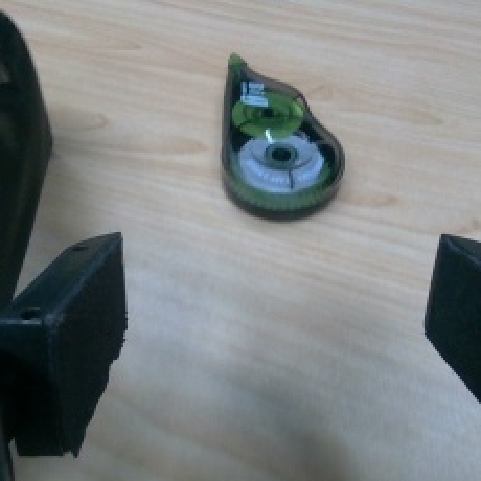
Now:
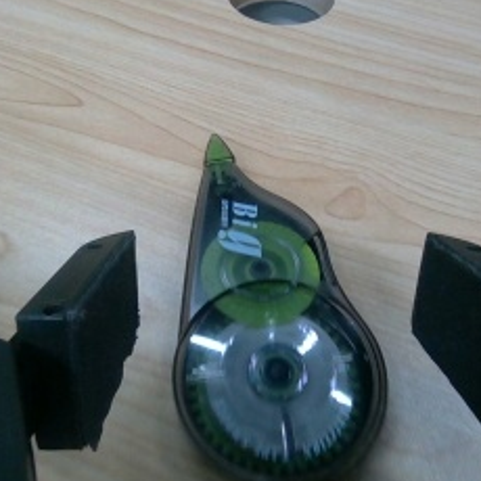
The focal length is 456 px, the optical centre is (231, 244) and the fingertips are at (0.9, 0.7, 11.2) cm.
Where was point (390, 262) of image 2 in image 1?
[349, 121]
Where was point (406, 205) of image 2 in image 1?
[359, 93]
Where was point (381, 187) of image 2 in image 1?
[342, 84]
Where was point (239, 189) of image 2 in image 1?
[251, 79]
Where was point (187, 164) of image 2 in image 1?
[215, 76]
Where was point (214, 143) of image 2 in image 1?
[233, 57]
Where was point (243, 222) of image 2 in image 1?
[255, 92]
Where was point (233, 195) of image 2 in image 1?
[248, 79]
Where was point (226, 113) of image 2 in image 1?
[238, 49]
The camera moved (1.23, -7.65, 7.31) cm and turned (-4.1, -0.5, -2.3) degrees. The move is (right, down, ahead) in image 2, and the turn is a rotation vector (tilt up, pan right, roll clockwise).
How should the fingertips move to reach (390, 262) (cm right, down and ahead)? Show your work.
Same point in image 1: (349, 121)
Lens distortion: small
Corrected for the turn = (349, 121) rotated by (4.1, 0.5, 2.3) degrees = (362, 90)
Parallax in y = 90 - 262 = -172 px
Pixels from centre = 90 - 244 = -154 px
Depth = (focal length * move down - pixels from centre * move ahead) / parallax = (456 * (-7.65) - (-154) * 7.31) / (-172) = (-3488.4 - (-1125.74)) / (-172) = -2362.66 / (-172) = 13.7 cm
Right of the camera = (x - centre x) * depth / focal length = (390 - 231) * 13.7 / 456 = 4.8 cm
Down from the camera = (y - centre y) * depth / focal length = (262 - 244) * 13.7 / 456 = 0.5 cm
Offset = (right, down, depth) - fingertips = (4.8, 0.5, 13.7) - (0.9, 0.7, 11.2) = (3.9, -0.2, 2.5) cm
Between the fingers? no
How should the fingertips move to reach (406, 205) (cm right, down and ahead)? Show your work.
Same point in image 1: (359, 93)
Lens distortion: small
Corrected for the turn = (359, 93) rotated by (4.1, 0.5, 2.3) degrees = (374, 61)
Parallax in y = 61 - 205 = -144 px
Pixels from centre = 61 - 244 = -183 px
Depth = (focal length * move down - pixels from centre * move ahead) / parallax = (456 * (-7.65) - (-183) * 7.31) / (-144) = (-3488.4 - (-1337.73)) / (-144) = -2150.67 / (-144) = 14.9 cm
Right of the camera = (x - centre x) * depth / focal length = (406 - 231) * 14.9 / 456 = 5.7 cm
Down from the camera = (y - centre y) * depth / focal length = (205 - 244) * 14.9 / 456 = -1.3 cm
Offset = (right, down, depth) - fingertips = (5.7, -1.3, 14.9) - (0.9, 0.7, 11.2) = (4.8, -2.0, 3.7) cm
Between the fingers? no
